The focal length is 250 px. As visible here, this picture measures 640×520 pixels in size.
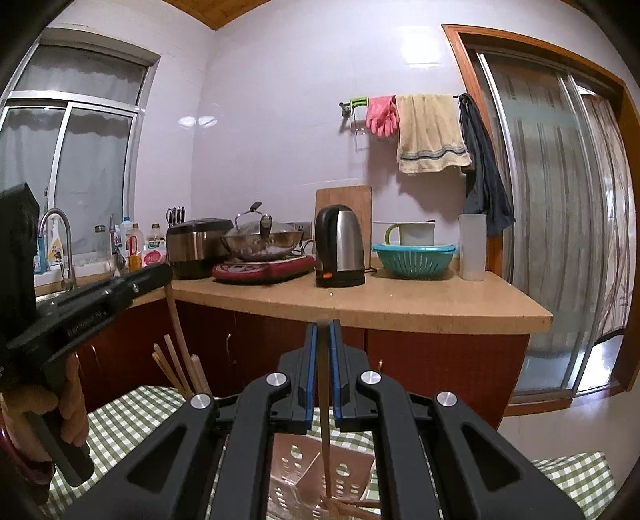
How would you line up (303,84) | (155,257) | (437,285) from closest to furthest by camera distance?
(437,285)
(155,257)
(303,84)

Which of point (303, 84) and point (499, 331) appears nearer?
point (499, 331)

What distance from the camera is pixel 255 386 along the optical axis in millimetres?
74

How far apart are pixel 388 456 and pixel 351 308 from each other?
1.494ft

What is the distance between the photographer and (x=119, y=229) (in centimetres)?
98.8

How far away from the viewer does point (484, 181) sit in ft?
2.37

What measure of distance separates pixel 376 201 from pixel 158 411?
103.7 cm

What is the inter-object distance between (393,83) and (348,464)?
51.20 inches

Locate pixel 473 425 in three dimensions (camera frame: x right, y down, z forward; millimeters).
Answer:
(44, 45, 50)

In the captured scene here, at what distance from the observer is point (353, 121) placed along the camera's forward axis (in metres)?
0.98

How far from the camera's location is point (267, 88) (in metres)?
1.12

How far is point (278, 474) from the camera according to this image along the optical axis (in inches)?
9.55

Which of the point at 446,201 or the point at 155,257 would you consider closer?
the point at 446,201

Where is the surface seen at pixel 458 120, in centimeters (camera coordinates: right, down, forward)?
(54.0, -59.2, 73.0)

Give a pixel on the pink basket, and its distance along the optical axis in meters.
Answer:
[296,472], 0.226 meters

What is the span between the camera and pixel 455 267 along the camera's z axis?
87.7 centimetres

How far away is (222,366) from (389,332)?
0.54 meters

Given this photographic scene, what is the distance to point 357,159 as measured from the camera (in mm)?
1002
